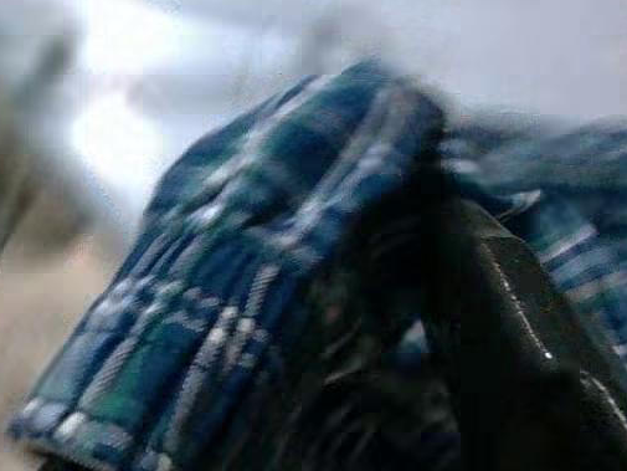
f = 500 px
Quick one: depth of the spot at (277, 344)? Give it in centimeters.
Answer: 6.8 cm.
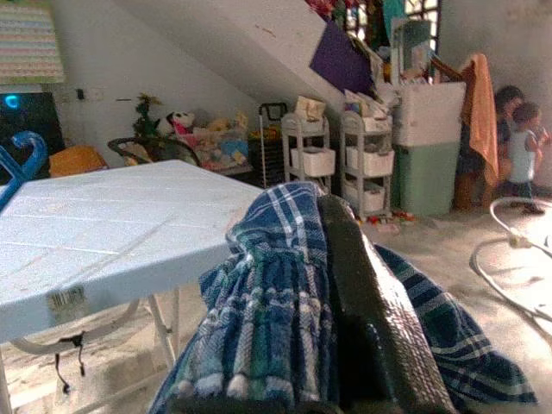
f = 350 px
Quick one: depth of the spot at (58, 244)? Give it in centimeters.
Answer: 48.9 cm.
